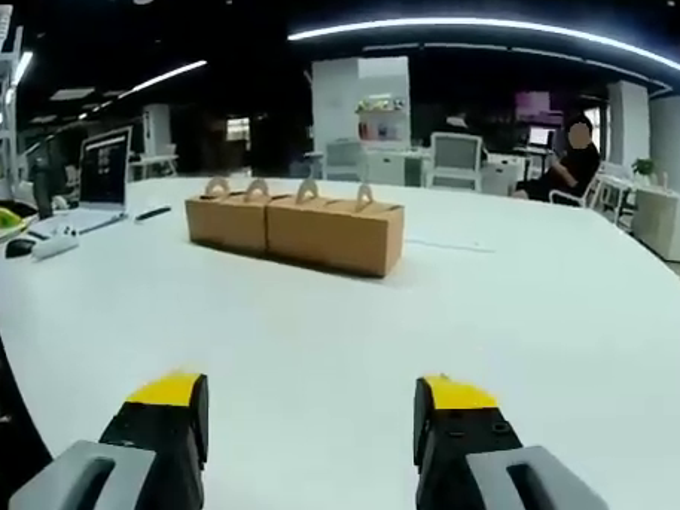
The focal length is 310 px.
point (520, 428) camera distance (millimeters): 181
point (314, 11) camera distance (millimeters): 2961
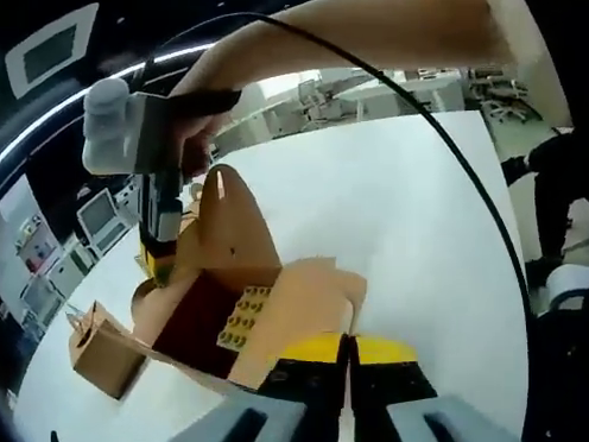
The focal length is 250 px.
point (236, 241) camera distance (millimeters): 208
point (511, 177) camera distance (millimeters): 653
